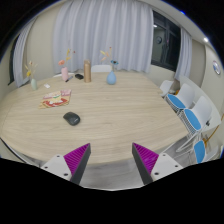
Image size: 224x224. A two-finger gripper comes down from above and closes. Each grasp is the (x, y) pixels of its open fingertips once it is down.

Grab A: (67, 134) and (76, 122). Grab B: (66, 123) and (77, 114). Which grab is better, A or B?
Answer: B

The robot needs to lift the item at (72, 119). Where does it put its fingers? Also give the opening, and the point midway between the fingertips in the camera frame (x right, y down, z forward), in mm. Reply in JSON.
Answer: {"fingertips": [[69, 126], [80, 116]], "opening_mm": 83, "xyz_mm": [-185, 50, 408]}

